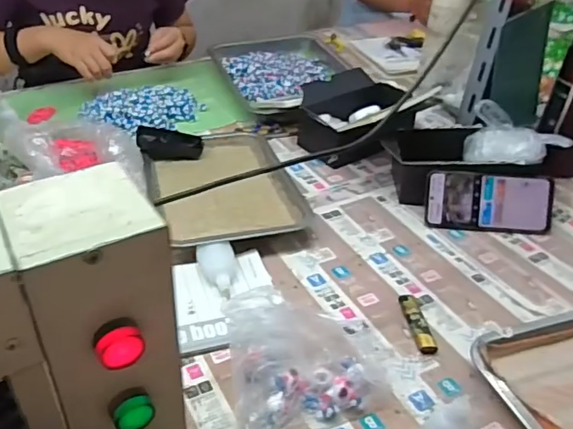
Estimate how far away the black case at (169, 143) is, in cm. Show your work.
Edge pixels: (136, 141), (203, 149)
True size across the view ≈ 11.4 cm
Size in pixels = √((203 - 136)² + (149 - 141)²) = 67 px
Focal length ≈ 540 px
Depth = focal length × true size / size in pixels = 540 × 11.4 / 67 = 91.9 cm
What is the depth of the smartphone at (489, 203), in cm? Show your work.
Edge pixels: (426, 198), (552, 207)
True size across the view ≈ 17.5 cm
Size in pixels = √((552 - 426)² + (207 - 198)²) = 126 px
Depth = focal length × true size / size in pixels = 540 × 17.5 / 126 = 75.0 cm
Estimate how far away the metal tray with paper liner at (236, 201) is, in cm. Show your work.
Edge pixels: (159, 209), (296, 184)
True size across the view ≈ 21.1 cm
Size in pixels = √((296 - 159)² + (209 - 184)²) = 139 px
Depth = focal length × true size / size in pixels = 540 × 21.1 / 139 = 82.0 cm
